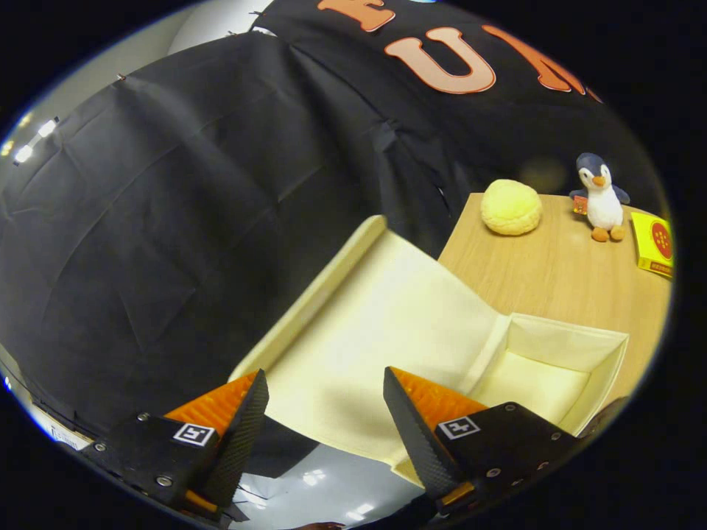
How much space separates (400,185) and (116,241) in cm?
97.6

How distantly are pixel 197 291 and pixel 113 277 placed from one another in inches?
10.05

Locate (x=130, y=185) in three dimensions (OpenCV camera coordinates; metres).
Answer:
(-0.576, -0.258, 0.399)

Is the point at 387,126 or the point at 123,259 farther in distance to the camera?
the point at 387,126

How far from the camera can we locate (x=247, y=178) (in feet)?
2.020

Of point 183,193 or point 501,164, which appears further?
point 501,164

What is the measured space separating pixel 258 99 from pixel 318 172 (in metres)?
0.388

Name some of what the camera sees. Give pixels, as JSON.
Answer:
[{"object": "storage box", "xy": [600, 367]}, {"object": "plush penguin", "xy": [602, 196]}, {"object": "counter", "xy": [549, 271]}, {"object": "small yellow box", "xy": [652, 245]}]

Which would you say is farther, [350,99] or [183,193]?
[350,99]

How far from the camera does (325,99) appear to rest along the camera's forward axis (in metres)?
0.724

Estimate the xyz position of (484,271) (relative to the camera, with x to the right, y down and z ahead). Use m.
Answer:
(0.308, 0.015, 0.505)

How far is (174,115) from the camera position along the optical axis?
1.423 ft

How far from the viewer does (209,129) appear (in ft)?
1.692

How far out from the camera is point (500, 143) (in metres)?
0.593

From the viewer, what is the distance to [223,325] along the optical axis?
60.1 cm

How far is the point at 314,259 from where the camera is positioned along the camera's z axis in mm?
777

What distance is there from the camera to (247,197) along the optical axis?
623 mm

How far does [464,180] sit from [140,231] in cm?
113.8
